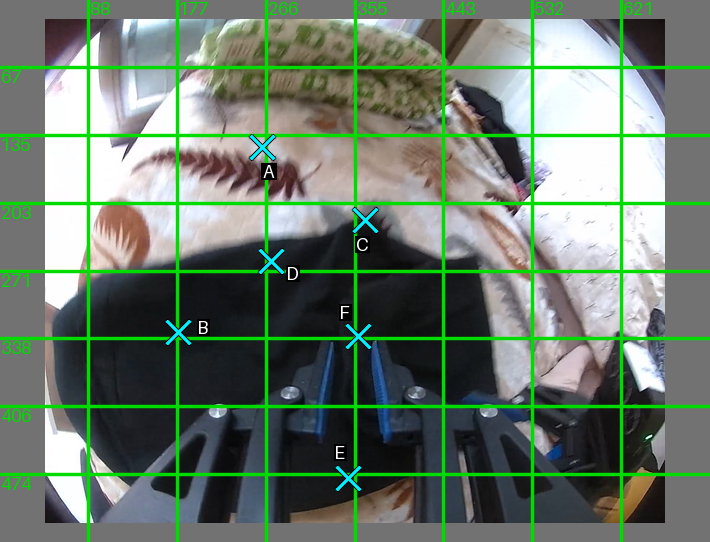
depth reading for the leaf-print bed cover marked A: 8.9 inches
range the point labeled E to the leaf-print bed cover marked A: 12.7 inches
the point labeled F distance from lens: 6.3 inches
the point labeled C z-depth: 7.7 inches
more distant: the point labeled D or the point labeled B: the point labeled D
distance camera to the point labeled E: 4.8 inches
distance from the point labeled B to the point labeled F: 4.8 inches
